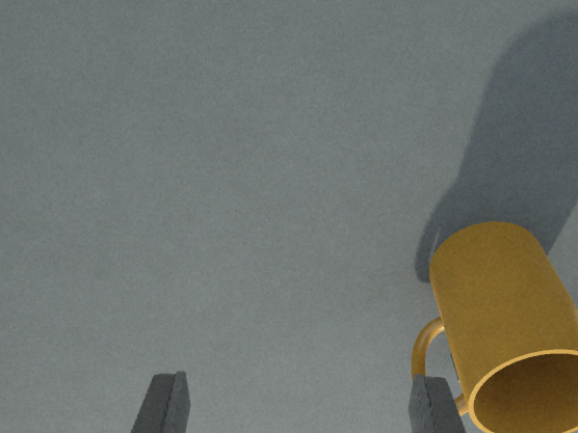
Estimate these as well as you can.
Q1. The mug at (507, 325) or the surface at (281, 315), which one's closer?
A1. the mug at (507, 325)

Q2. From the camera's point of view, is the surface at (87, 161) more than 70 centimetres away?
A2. no

